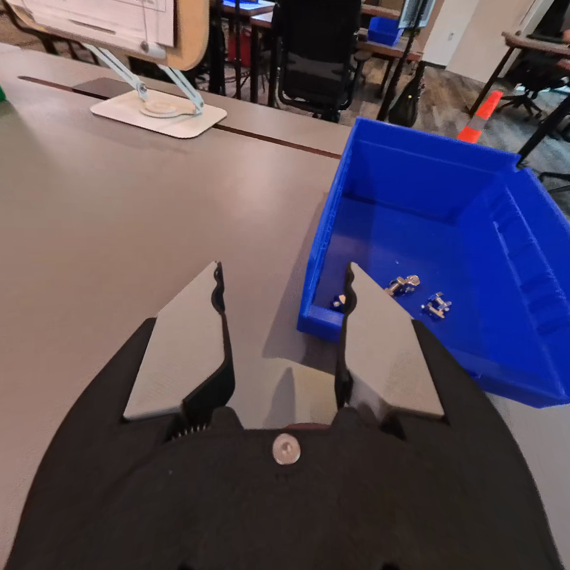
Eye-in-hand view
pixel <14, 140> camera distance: 14.8 inches
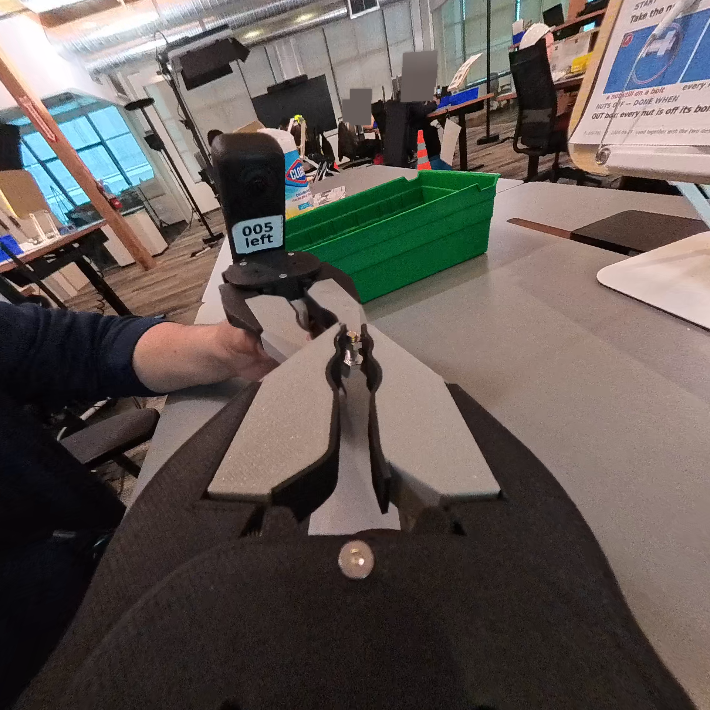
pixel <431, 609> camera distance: 1.7 inches
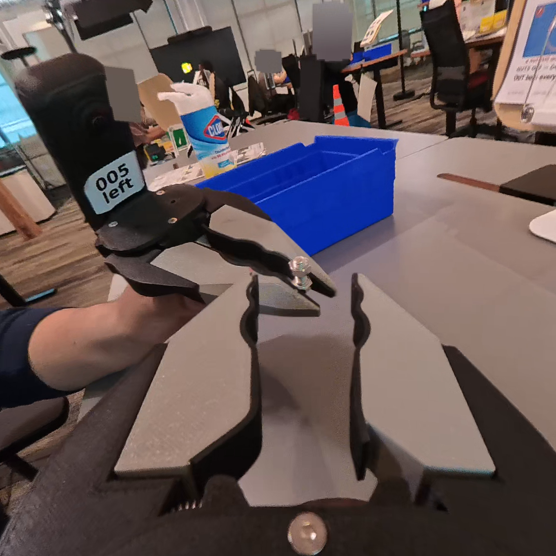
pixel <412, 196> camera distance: 20.9 inches
